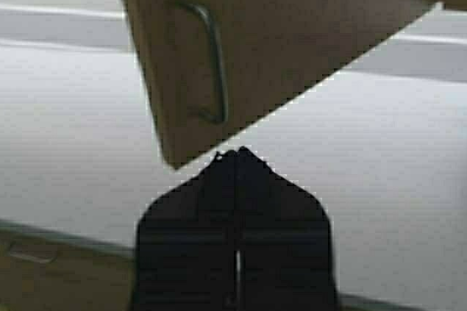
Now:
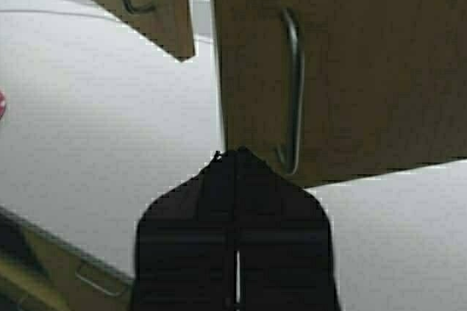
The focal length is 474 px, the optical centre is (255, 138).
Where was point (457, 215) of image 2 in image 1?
[310, 139]
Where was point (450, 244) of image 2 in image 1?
[306, 160]
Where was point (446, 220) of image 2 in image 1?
[301, 144]
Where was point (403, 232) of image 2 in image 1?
[270, 159]
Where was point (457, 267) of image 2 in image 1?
[313, 174]
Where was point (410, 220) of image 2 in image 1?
[274, 150]
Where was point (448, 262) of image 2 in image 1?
[305, 173]
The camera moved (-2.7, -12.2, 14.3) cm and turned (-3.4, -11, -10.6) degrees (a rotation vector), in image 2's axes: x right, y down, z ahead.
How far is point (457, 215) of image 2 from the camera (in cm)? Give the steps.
Match in image 1: (310, 139)
Lens distortion: small
Without the rotation = (310, 139) rotated by (3.4, 11, 10.6) degrees = (407, 130)
Parallax in y = 130 - 215 = -85 px
Pixels from centre = 130 - 138 = -8 px
Depth = (focal length × move down - pixels from centre × move ahead) / parallax = (474 × (-12.2) - (-8) × 14.3) / (-85) = (-5782.8 - (-114.4)) / (-85) = -5668.4 / (-85) = 66.7 cm
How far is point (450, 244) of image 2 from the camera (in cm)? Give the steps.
Match in image 1: (306, 160)
Lens distortion: small
Without the rotation = (306, 160) rotated by (3.4, 11, 10.6) degrees = (398, 150)
Parallax in y = 150 - 244 = -94 px
Pixels from centre = 150 - 138 = 12 px
Depth = (focal length × move down - pixels from centre × move ahead) / parallax = (474 × (-12.2) - 12 × 14.3) / (-94) = (-5782.8 - 171.6) / (-94) = -5954.4 / (-94) = 63.3 cm
